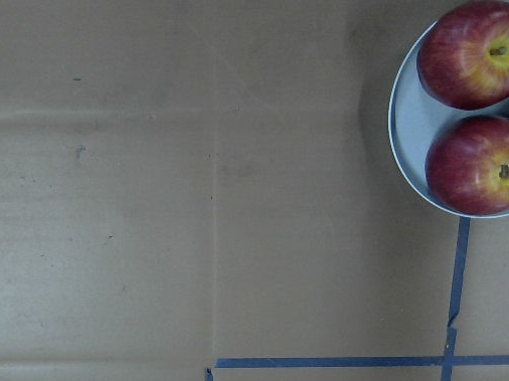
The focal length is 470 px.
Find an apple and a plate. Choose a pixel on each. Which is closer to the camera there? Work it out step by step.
Apple: at (467, 156), depth ≈ 35.7 cm
Plate: at (418, 116), depth ≈ 40.3 cm
Compare the depths: 35.7 < 40.3
Closer: apple
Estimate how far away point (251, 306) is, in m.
0.448
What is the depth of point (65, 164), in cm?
42.1
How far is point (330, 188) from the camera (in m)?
0.425
